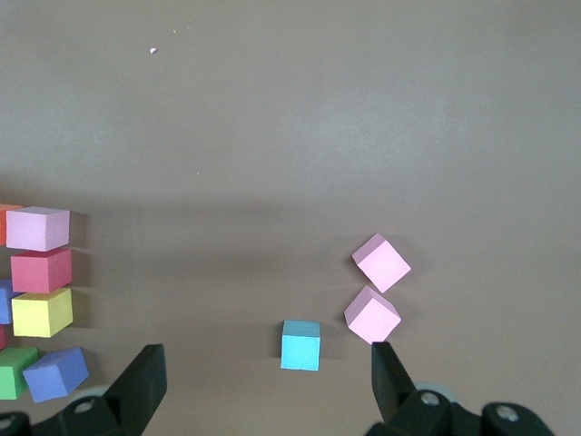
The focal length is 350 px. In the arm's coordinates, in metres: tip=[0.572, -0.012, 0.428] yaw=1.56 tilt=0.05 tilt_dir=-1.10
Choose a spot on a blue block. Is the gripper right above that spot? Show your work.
Blue block: pixel (301, 335)
Going straight down, the gripper lands at: (295, 218)
Gap right in the picture ≈ 0.009 m
Gap up in the picture ≈ -0.183 m
Picture right, in the arm's axes = (cos(yaw), sin(yaw)) = (cos(1.56), sin(1.56)) = (0.011, 1.000)
Picture up, in the arm's axes = (-sin(yaw), cos(yaw)) = (-1.000, 0.011)
Move = gap right · picture right + gap up · picture up = 0.009 · (0.011, 1.000) + (-0.183) · (-1.000, 0.011) = (0.183, 0.007) m
Goal = tip + move = (0.572, -0.012) + (0.183, 0.007) = (0.755, -0.005) m
Distance to move = √(0.183² + 0.007²) = 0.183 m
Lined up (within 0.02 m)? 0.183 ≥ 0.02, so no
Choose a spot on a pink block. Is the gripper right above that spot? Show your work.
Pink block: pixel (378, 259)
Going straight down, the gripper lands at: (295, 218)
Gap right in the picture ≈ 0.127 m
Gap up in the picture ≈ -0.055 m
Picture right, in the arm's axes = (cos(yaw), sin(yaw)) = (cos(1.56), sin(1.56)) = (0.011, 1.000)
Picture up, in the arm's axes = (-sin(yaw), cos(yaw)) = (-1.000, 0.011)
Move = gap right · picture right + gap up · picture up = 0.127 · (0.011, 1.000) + (-0.055) · (-1.000, 0.011) = (0.056, 0.126) m
Goal = tip + move = (0.572, -0.012) + (0.056, 0.126) = (0.628, 0.114) m
Distance to move = √(0.056² + 0.126²) = 0.138 m
Lined up (within 0.02 m)? 0.138 ≥ 0.02, so no
